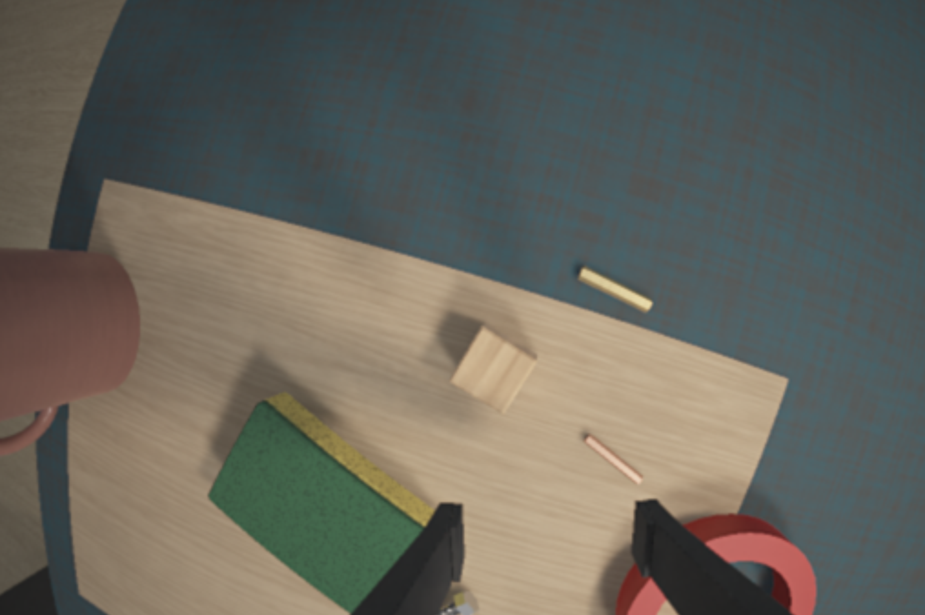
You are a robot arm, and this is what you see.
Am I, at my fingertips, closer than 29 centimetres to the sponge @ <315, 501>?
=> yes
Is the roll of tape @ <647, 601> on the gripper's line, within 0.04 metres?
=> no
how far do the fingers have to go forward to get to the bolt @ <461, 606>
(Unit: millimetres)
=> 79
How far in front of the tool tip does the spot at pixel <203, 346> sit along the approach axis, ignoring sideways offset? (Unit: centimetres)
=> 9.8
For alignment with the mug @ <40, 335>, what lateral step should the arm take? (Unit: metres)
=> left 0.222
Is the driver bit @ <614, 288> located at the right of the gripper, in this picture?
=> yes
